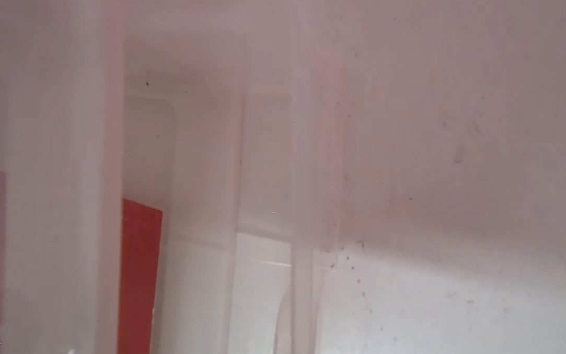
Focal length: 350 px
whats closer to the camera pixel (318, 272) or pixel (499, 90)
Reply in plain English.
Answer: Depth-wise, of pixel (318, 272) and pixel (499, 90), the nearer is pixel (499, 90).
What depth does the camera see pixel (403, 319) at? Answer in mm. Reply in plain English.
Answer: Seen from the camera, pixel (403, 319) lies at a depth of 128 mm.
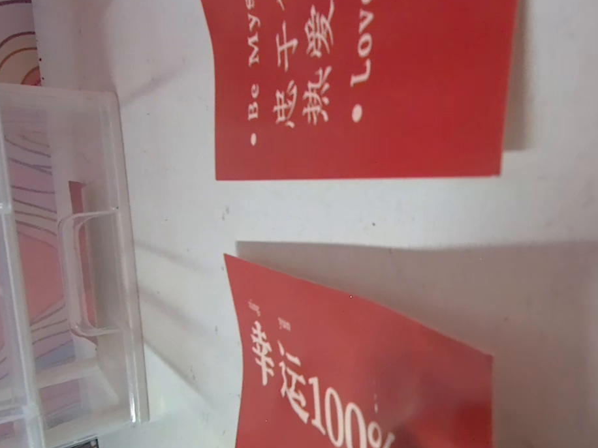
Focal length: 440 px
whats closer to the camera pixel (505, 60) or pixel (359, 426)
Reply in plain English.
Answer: Depth-wise, of pixel (505, 60) and pixel (359, 426), the nearer is pixel (505, 60).
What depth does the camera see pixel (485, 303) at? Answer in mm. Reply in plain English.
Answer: Seen from the camera, pixel (485, 303) lies at a depth of 86 mm.
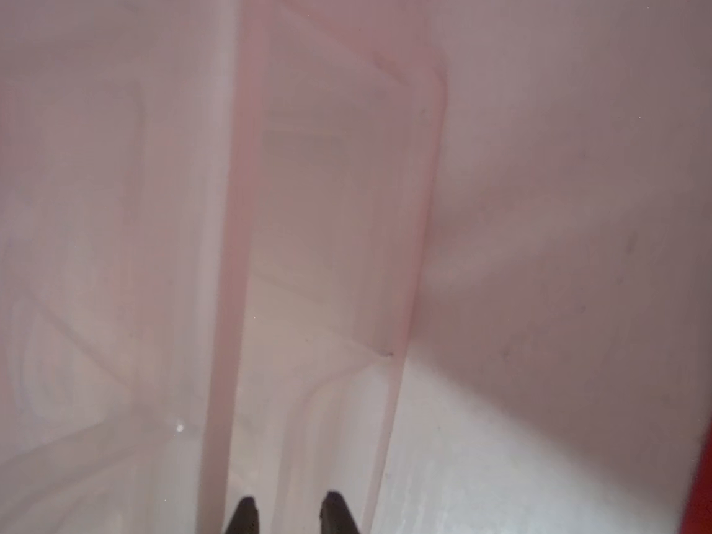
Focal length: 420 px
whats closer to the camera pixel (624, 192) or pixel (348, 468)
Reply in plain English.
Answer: Depth-wise, of pixel (624, 192) and pixel (348, 468), the nearer is pixel (624, 192).
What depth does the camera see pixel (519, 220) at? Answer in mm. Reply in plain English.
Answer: Seen from the camera, pixel (519, 220) lies at a depth of 110 mm.
